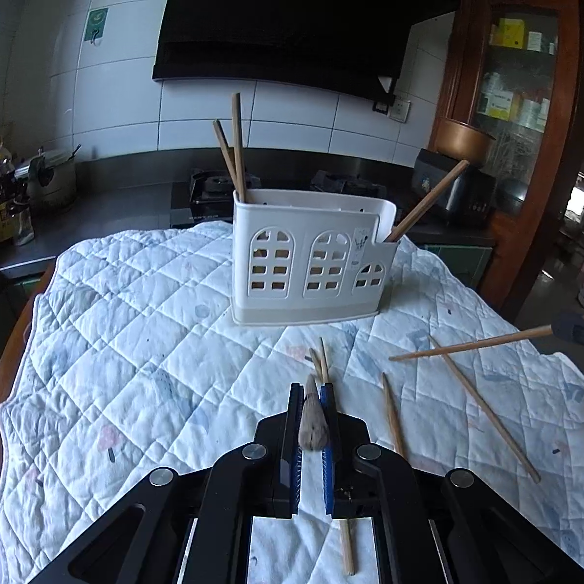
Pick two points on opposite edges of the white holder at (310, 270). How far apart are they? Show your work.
Real size ≈ 15.7 cm
Edge pixels: (313, 322), (316, 192)
Size in the image = √((316 − 313)² + (322 − 192)²) = 130 px
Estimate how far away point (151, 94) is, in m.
0.69
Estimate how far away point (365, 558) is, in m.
0.16
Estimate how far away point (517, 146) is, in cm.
87.0
